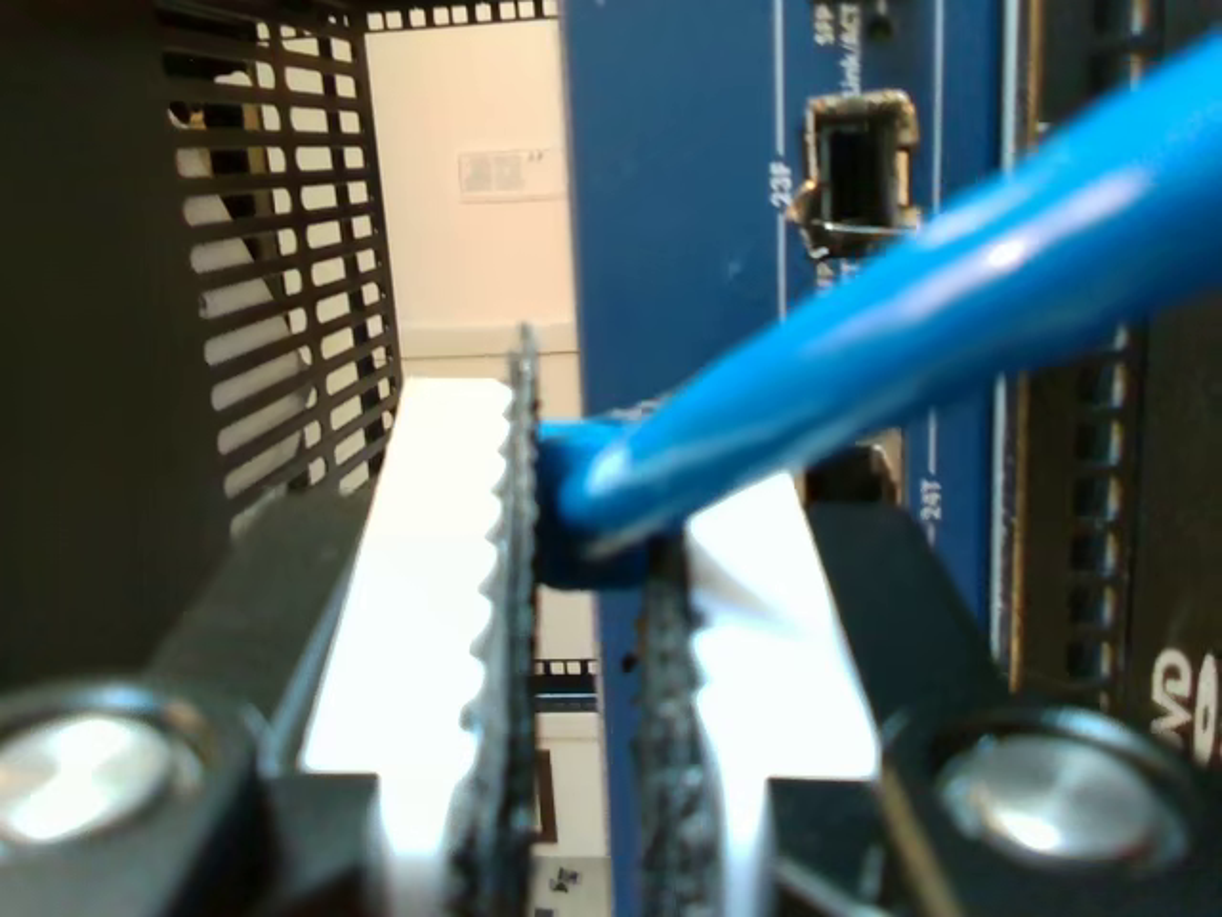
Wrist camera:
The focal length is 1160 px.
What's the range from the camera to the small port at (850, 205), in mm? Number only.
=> 120
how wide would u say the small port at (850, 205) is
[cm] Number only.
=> 1.0
